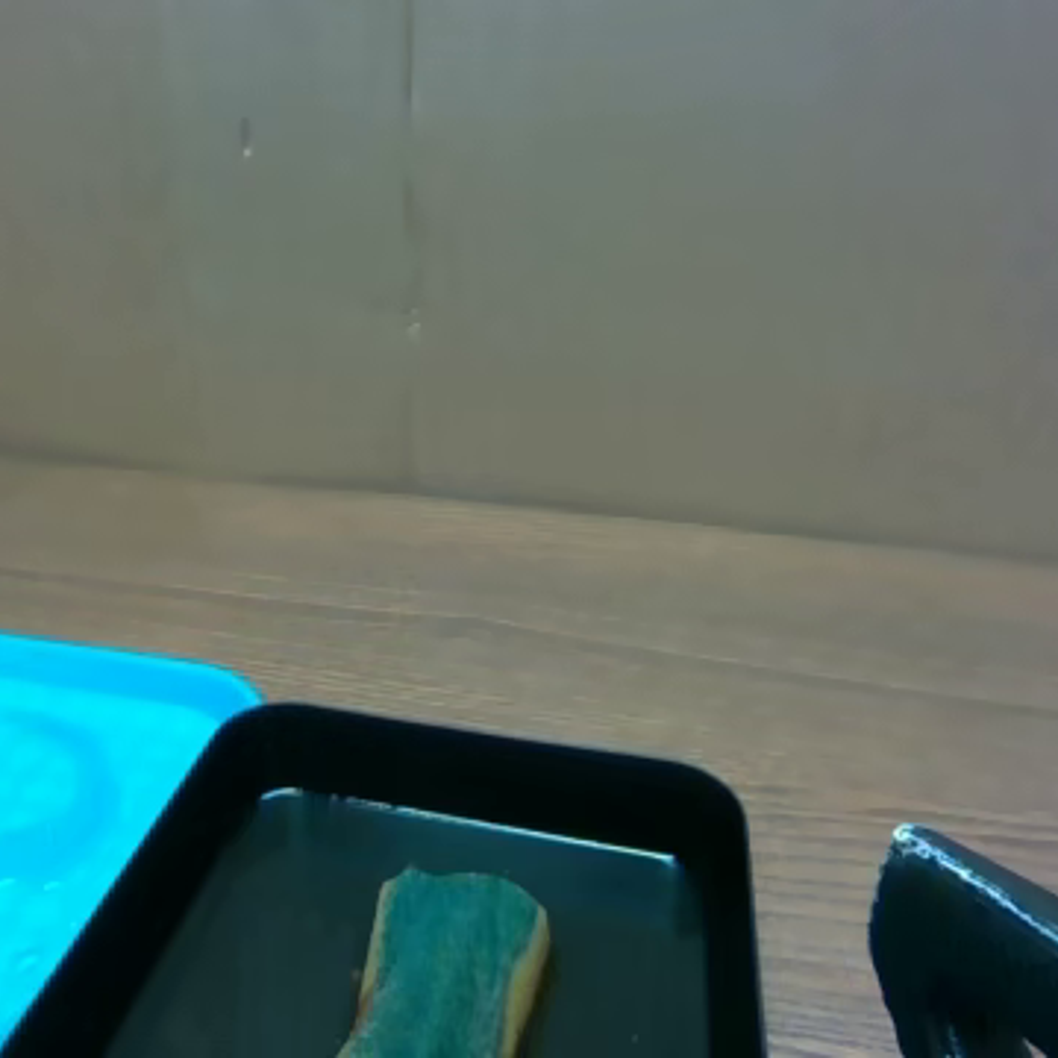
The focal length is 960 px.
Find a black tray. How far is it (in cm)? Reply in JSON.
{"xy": [333, 797], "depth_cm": 36.9}
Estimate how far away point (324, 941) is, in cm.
30.9
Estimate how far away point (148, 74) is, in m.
0.577
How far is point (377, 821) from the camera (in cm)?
35.9
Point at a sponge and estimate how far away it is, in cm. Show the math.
Position in the image: (462, 930)
Edge pixels: (367, 954), (533, 995)
Size in the image = √((533 − 367)² + (995 − 954)²) = 171 px
Real size ≈ 4.9 cm
Depth = focal length × real size / size in the image = 960 × 4.9 / 171 = 27.5 cm
